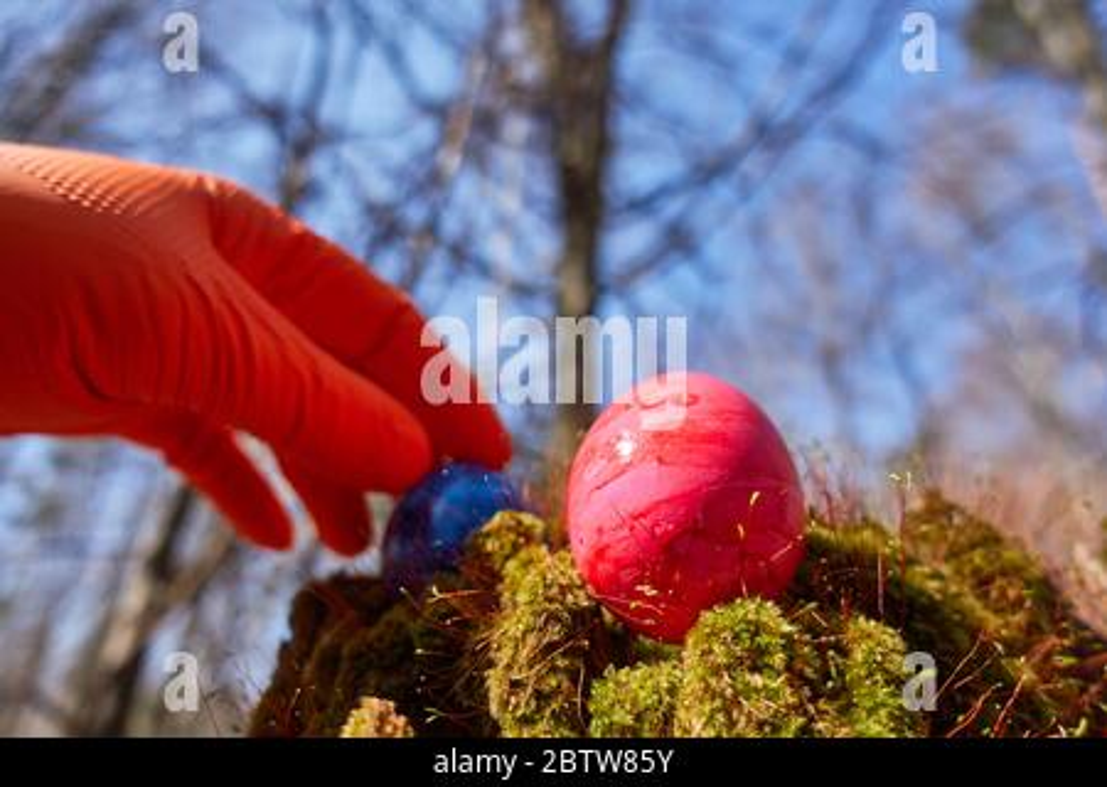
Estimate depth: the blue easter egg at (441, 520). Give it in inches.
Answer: 13.8 in
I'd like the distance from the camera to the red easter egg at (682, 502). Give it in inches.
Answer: 11.2 in
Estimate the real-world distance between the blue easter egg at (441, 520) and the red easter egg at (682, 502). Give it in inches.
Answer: 3.4 in
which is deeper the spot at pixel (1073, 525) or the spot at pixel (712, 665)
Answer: The spot at pixel (1073, 525)
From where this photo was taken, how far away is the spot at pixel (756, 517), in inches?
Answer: 11.3 in
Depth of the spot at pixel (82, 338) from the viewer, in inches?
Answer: 12.5 in
